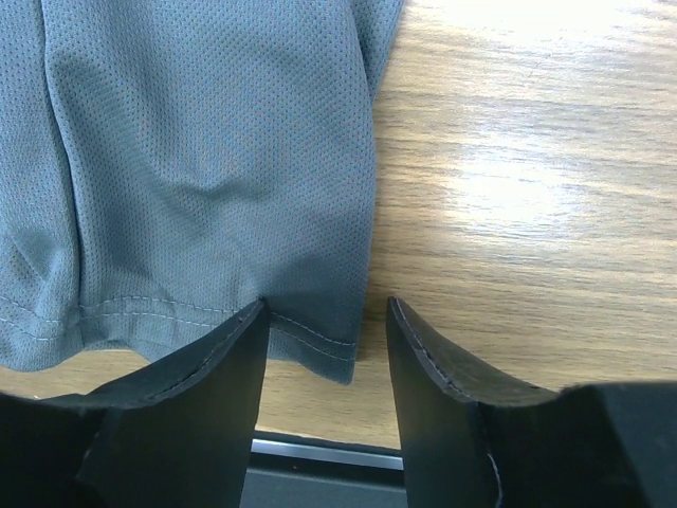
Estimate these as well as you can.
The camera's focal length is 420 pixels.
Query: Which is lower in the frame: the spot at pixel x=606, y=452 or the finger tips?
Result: The spot at pixel x=606, y=452.
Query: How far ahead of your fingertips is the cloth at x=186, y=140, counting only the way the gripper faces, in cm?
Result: 2.5 centimeters.
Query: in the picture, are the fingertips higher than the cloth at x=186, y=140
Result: No.
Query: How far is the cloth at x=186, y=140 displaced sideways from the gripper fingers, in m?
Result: Left: 0.040 meters.
